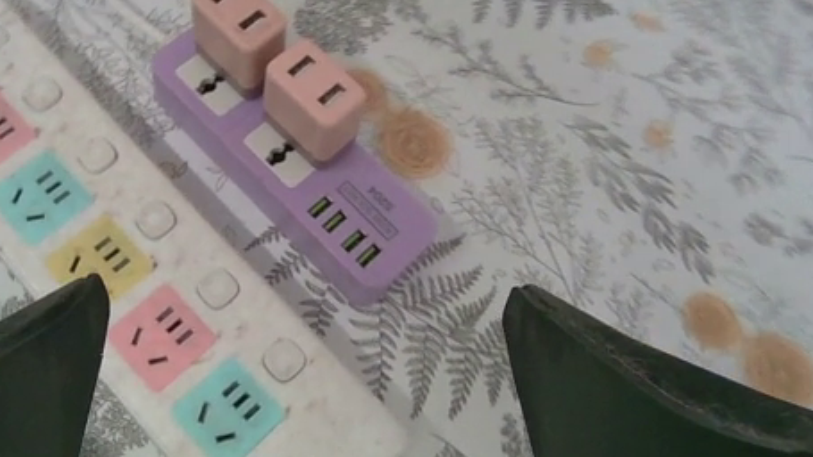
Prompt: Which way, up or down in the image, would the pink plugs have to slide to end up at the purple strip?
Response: Down.

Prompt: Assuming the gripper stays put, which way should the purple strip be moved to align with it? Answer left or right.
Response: Left.

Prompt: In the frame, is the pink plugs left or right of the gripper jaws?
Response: Left.

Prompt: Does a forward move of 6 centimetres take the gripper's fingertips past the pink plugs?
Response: Nope.

